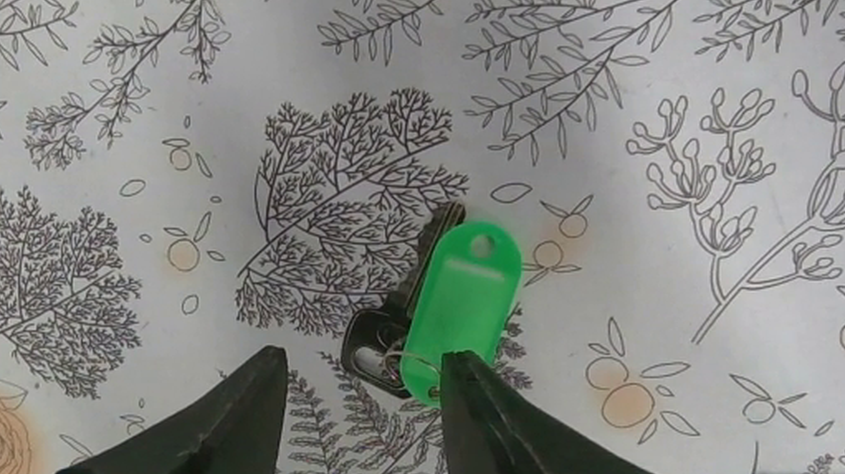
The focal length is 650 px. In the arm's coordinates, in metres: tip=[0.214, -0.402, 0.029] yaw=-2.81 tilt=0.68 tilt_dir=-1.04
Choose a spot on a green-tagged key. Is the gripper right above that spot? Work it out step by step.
Green-tagged key: pixel (468, 289)
Spot straight below the gripper: (372, 342)
Gap right in the picture ~ 0.024 m
Gap up in the picture ~ 0.017 m
Picture right, in the arm's axes = (cos(yaw), sin(yaw)) = (cos(-2.81), sin(-2.81)) = (-0.946, -0.326)
Picture up, in the arm's axes = (-sin(yaw), cos(yaw)) = (0.326, -0.946)
Move = gap right * picture right + gap up * picture up = 0.024 * (-0.946, -0.326) + 0.017 * (0.326, -0.946) = (-0.017, -0.024) m
New position = tip + move = (0.214, -0.402) + (-0.017, -0.024) = (0.197, -0.426) m
Distance to move = sqrt((-0.017)**2 + (-0.024)**2) = 0.029 m
Lined up (within 0.02 m)? 0.029 >= 0.02, so no
